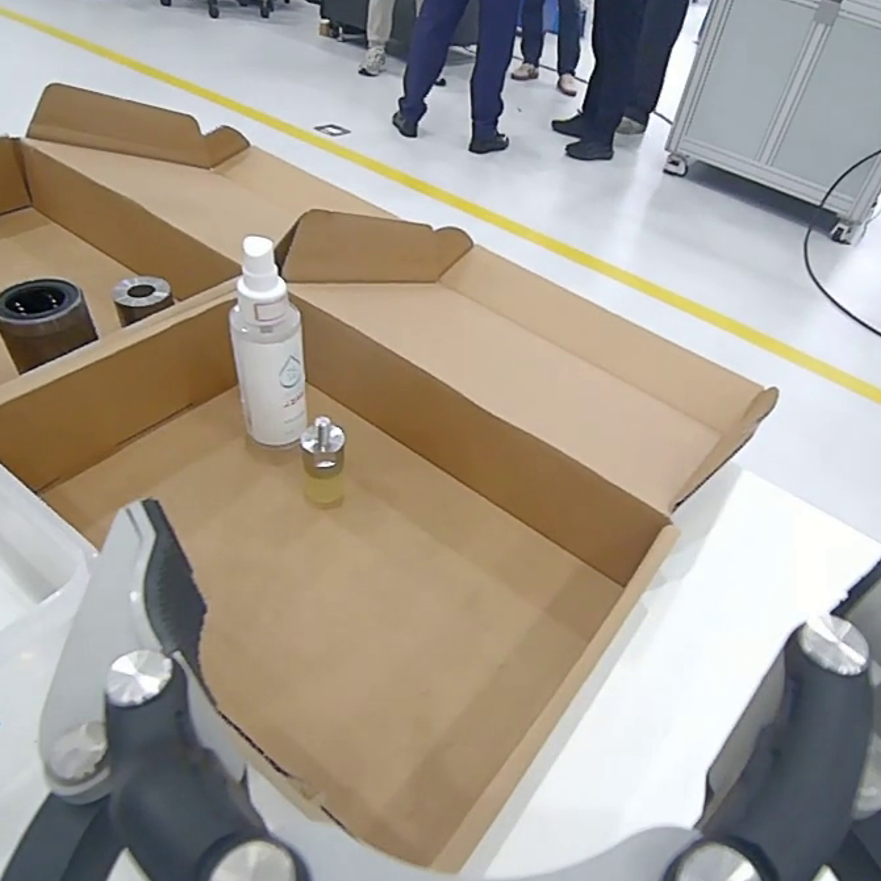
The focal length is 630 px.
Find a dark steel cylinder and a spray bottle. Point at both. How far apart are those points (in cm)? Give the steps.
Dark steel cylinder: at (42, 318), depth ≈ 37.0 cm
Spray bottle: at (264, 318), depth ≈ 35.4 cm
Offset across the image ≈ 14.2 cm
Depth offset = 37.0 - 35.4 = 1.6 cm
Distance = √(offset across the image² + depth offset²) = √(14.2² + 1.6²) = 14.3 cm
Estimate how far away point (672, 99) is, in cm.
397.9
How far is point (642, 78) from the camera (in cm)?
300.4
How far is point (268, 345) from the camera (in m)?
0.363
